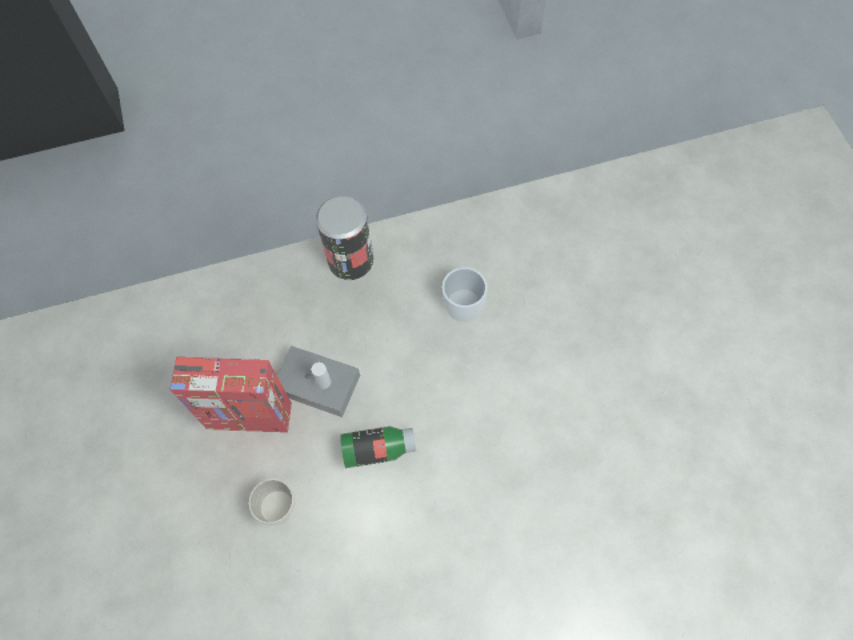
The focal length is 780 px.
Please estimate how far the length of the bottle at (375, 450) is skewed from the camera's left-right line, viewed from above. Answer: 9 degrees
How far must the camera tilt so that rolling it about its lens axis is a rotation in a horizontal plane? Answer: 25 degrees
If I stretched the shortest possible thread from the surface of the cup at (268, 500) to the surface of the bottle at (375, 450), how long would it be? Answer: 0.070 metres
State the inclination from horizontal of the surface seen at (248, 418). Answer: 90 degrees
